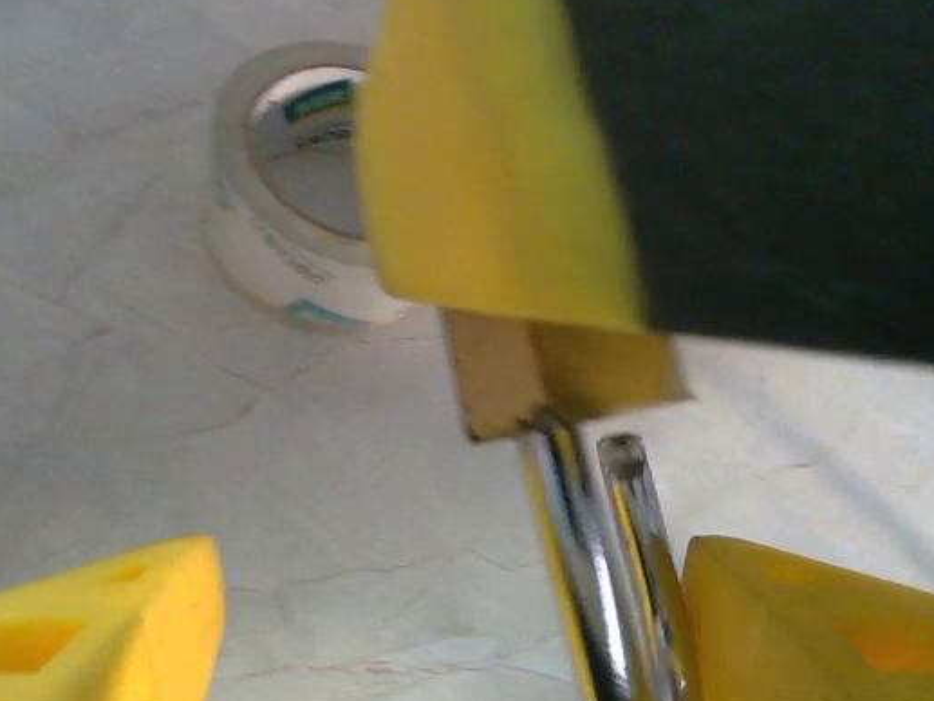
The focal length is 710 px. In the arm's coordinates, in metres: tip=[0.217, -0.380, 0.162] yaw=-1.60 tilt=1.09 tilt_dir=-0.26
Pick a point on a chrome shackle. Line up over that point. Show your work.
Chrome shackle: pixel (593, 597)
Where the gripper would land: (255, 687)
Gap right in the picture ≈ 0.010 m
Gap up in the picture ≈ -0.005 m (measured parallel to the ground, though from here the point appears above the landing spot)
Picture right, in the arm's axes = (cos(yaw), sin(yaw)) = (cos(-1.60), sin(-1.60)) = (-0.029, -1.000)
Picture up, in the arm's axes = (-sin(yaw), cos(yaw)) = (1.000, -0.029)
Move = gap right * picture right + gap up * picture up = 0.010 * (-0.029, -1.000) + (-0.005) * (1.000, -0.029) = (-0.005, -0.010) m
Goal = tip + move = (0.217, -0.380) + (-0.005, -0.010) = (0.212, -0.390) m
Distance to move = sqrt((-0.005)^2 + (-0.010)^2) = 0.011 m
Lined up to begin with (within 0.02 m)? 0.011 < 0.02, so yes
